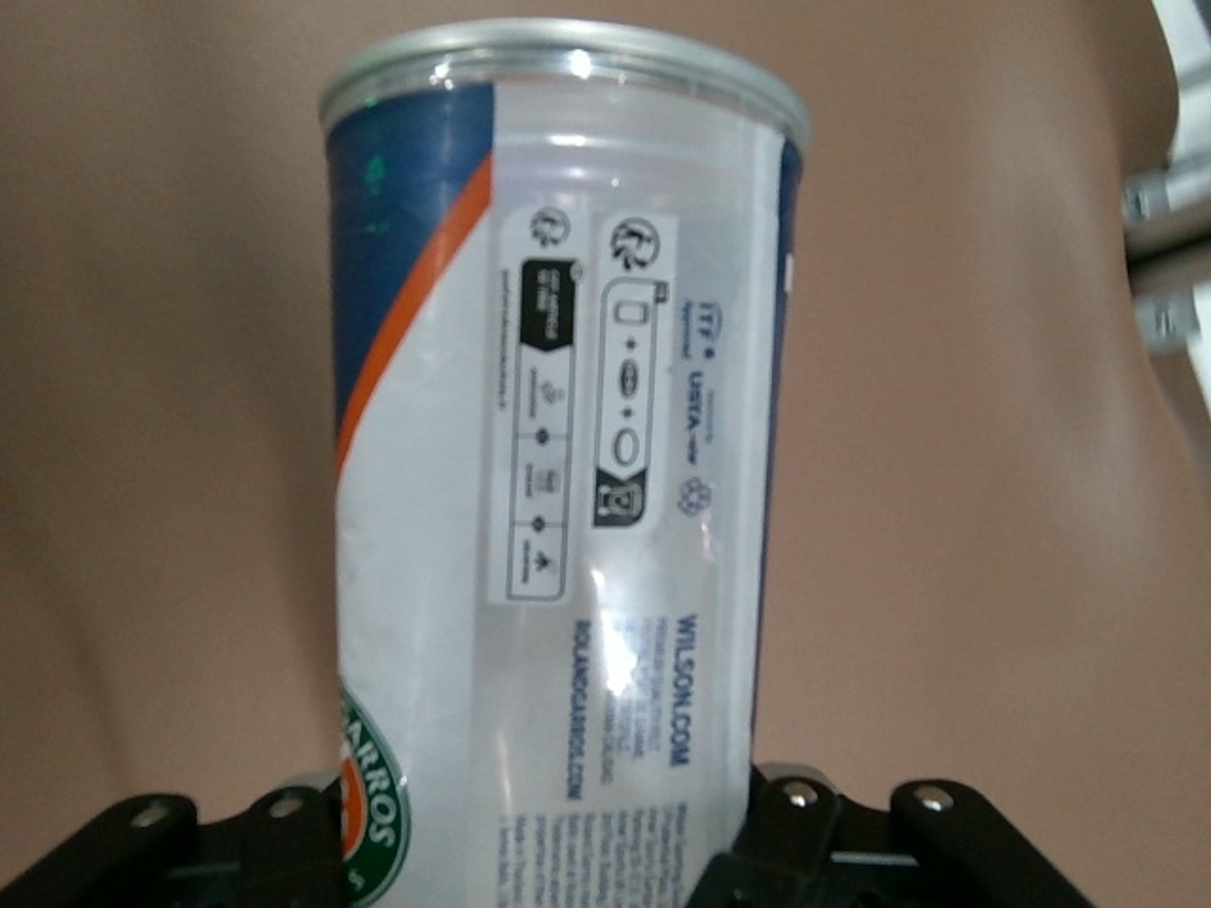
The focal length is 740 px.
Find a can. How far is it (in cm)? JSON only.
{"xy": [564, 193], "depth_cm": 8.9}
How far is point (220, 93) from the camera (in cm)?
27.2
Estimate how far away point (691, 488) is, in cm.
9.8
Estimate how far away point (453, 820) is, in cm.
9.3
